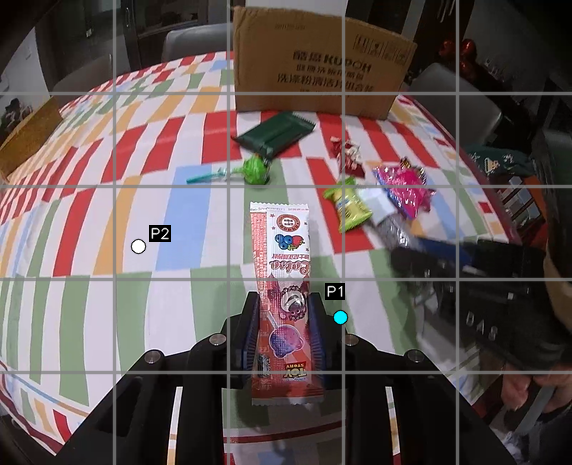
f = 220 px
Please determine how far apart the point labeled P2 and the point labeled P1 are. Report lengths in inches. 6.5
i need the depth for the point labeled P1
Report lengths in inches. 5.6
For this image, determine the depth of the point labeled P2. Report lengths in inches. 6.0
